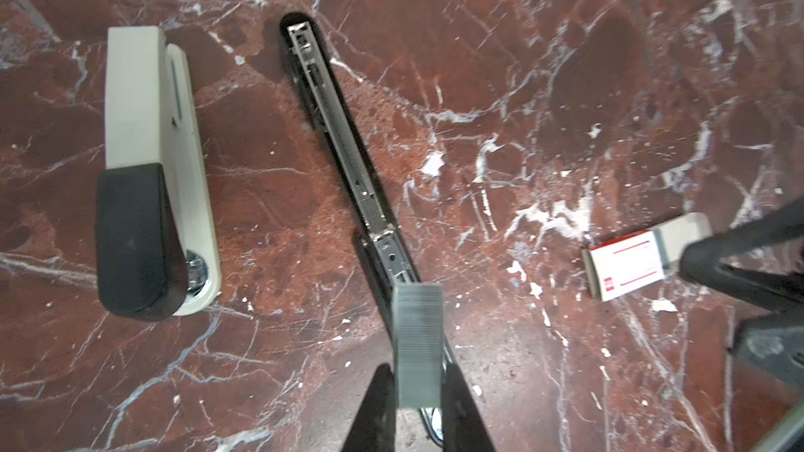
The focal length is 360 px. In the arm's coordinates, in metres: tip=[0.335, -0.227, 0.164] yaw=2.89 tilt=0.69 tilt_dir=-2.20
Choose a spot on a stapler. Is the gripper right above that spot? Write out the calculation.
Stapler: pixel (158, 257)
Where the gripper would land: (415, 388)
Gap right in the image ≈ -0.090 m
Gap up in the image ≈ 0.030 m
Image right, in the arm's axes = (cos(yaw), sin(yaw)) = (cos(2.89), sin(2.89)) = (-0.969, 0.249)
Image up, in the arm's axes = (-sin(yaw), cos(yaw)) = (-0.249, -0.969)
Move = gap right × image right + gap up × image up = -0.090 × (-0.969, 0.249) + 0.030 × (-0.249, -0.969) = (0.080, -0.051) m
Goal = tip + move = (0.335, -0.227) + (0.080, -0.051) = (0.415, -0.278) m
Length of the move = √(0.080² + (-0.051)²) = 0.095 m
Lined up (within 0.02 m)? 0.095 ≥ 0.02, so no
